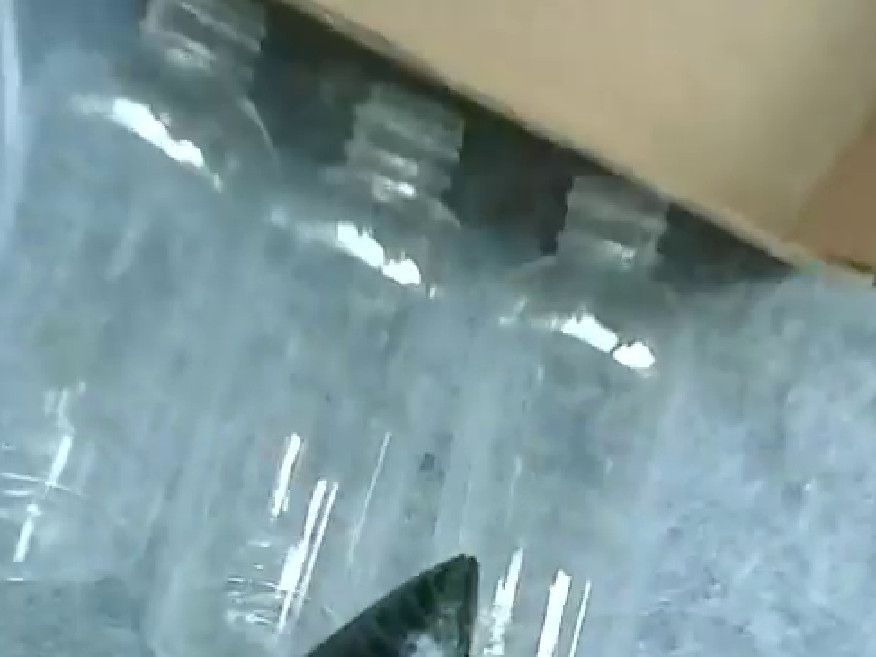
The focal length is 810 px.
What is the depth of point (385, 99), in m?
0.160
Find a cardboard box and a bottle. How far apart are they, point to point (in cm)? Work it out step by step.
Cardboard box: at (831, 130), depth ≈ 15.7 cm
Bottle: at (76, 369), depth ≈ 17.1 cm
Offset in the image plane ≈ 16.0 cm
Depth offset = 17.1 − 15.7 = 1.4 cm
Distance = √(offset in the image plane² + depth offset²) = √(16.0² + 1.4²) = 16.1 cm
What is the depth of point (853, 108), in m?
0.156
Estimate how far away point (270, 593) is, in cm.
18.1
